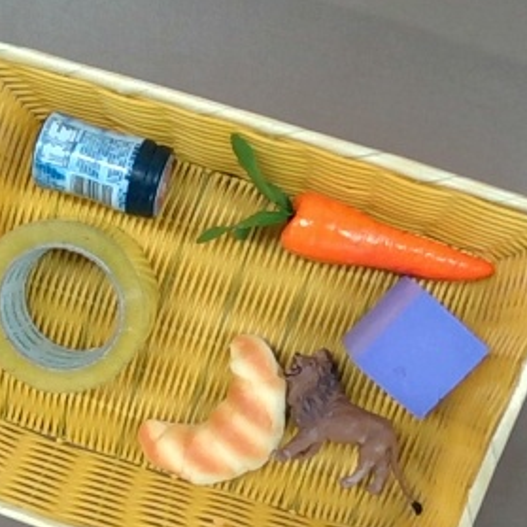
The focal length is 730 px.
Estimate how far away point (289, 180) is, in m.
0.471
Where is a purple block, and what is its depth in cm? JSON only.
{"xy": [414, 344], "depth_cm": 45.0}
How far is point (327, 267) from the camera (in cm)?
50.1
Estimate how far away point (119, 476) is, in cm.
52.8
